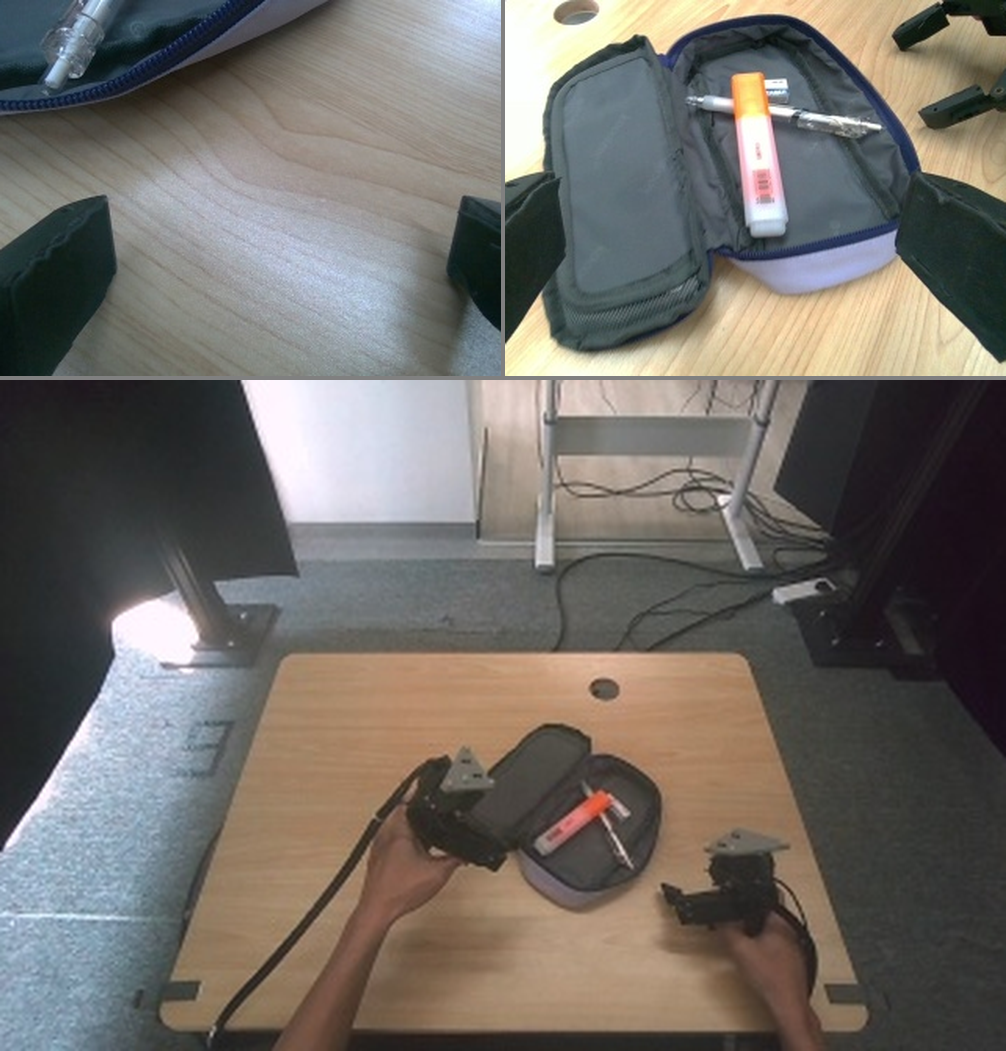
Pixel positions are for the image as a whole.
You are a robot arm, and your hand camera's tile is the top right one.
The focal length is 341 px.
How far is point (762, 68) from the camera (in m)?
0.29
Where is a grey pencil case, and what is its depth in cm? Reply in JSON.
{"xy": [627, 194], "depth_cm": 21.6}
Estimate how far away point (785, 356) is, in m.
0.19
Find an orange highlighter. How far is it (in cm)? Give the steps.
Location: (759, 157)
Edges: (739, 156), (777, 153)
Size in the image = √((777 - 739)² + (156 - 153)²) = 38 px
Physical size ≈ 2.4 cm
Depth = focal length · physical size / size in the image = 341 · 2.4 / 38 = 21.5 cm
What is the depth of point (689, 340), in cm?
19.6
